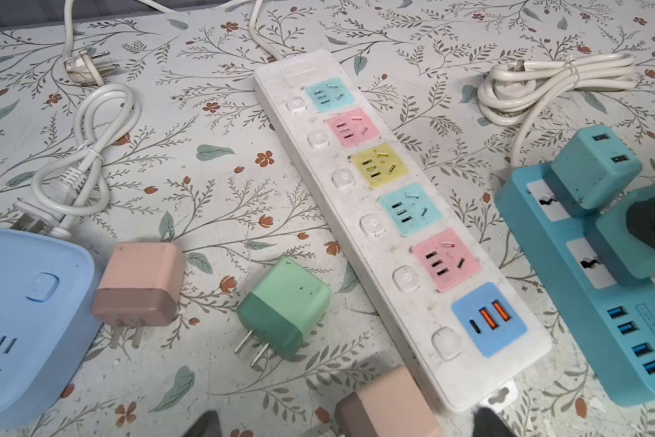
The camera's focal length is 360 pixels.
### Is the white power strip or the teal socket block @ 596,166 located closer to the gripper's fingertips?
white power strip

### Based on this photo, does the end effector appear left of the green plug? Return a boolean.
false

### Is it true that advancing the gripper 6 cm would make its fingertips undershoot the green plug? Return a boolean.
true

